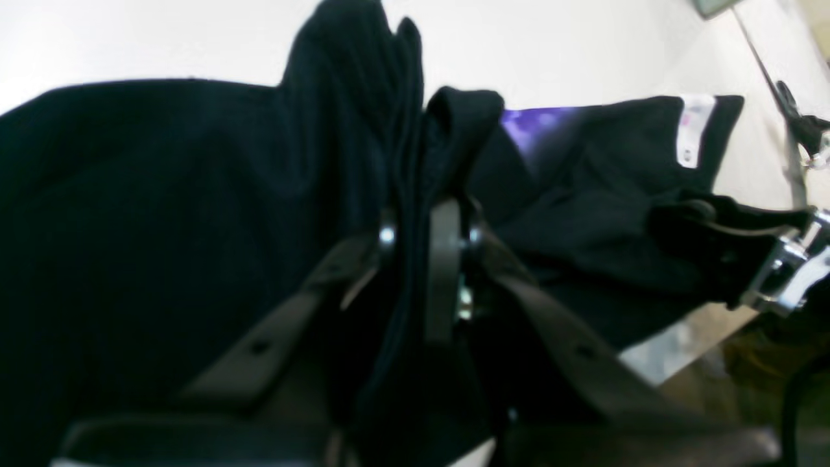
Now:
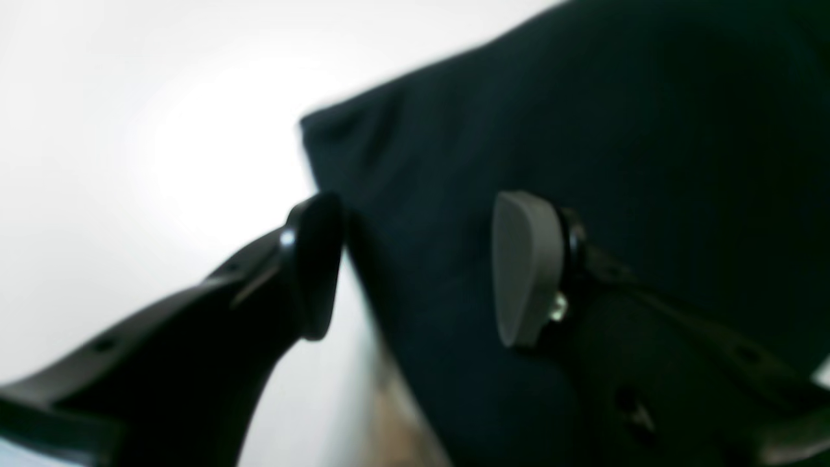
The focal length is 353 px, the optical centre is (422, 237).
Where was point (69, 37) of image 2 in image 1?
out of view
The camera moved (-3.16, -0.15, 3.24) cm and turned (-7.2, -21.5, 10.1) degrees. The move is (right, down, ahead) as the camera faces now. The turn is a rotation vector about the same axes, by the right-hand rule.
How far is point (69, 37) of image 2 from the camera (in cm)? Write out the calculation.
Same point in image 1: out of view, so can't triangulate
Depth by eye ≈ 19.4 cm
